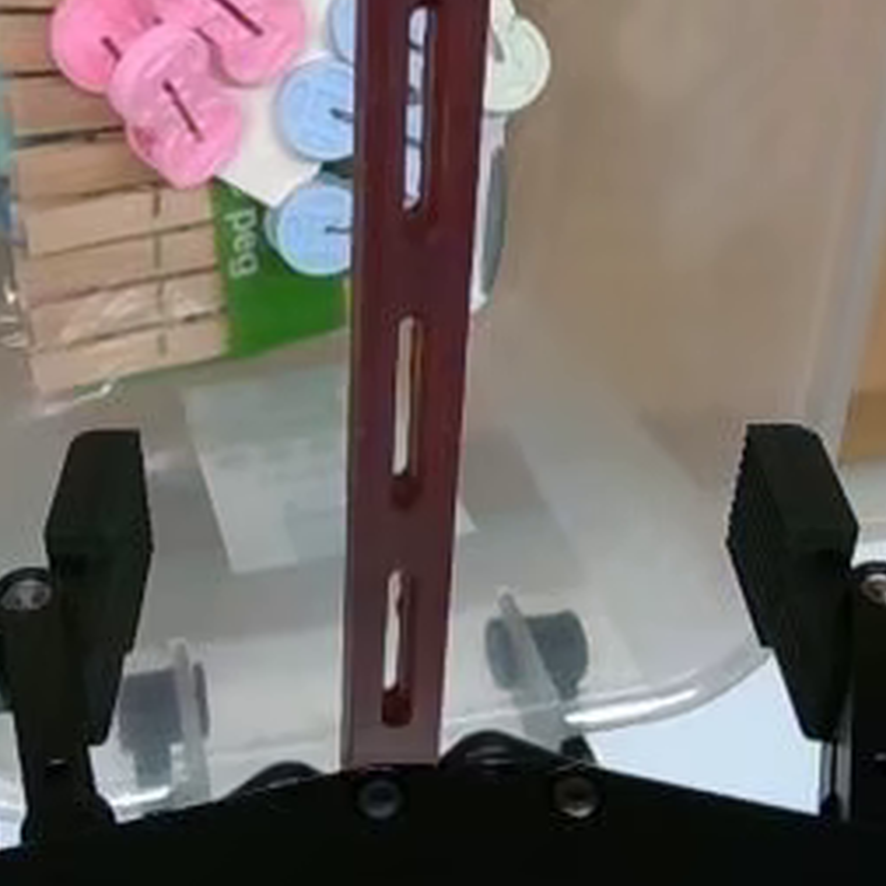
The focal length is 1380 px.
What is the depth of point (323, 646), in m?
0.306
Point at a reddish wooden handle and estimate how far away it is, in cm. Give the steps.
Pixel: (400, 85)
Endpoints: (355, 125), (481, 129)
Span in pixels = √((481 - 355)² + (129 - 125)²) = 126 px
Real span ≈ 1.9 cm
Depth = focal length · real span / span in pixels = 1380 · 1.9 / 126 = 20.8 cm
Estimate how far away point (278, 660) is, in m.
0.304
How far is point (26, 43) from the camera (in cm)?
31.6
